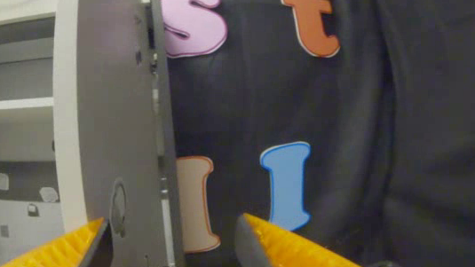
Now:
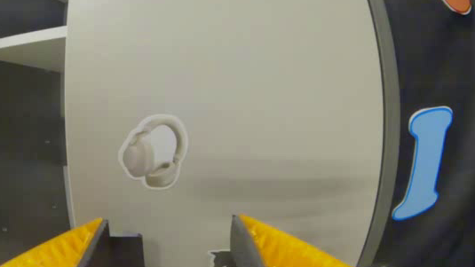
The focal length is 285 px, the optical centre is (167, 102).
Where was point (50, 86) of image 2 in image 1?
out of view
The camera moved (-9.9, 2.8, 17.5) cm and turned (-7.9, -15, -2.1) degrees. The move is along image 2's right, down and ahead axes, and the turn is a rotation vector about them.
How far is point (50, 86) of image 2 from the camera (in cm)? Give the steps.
Same point in image 1: out of view, so can't triangulate
Estimated depth ≈ 56.0 cm
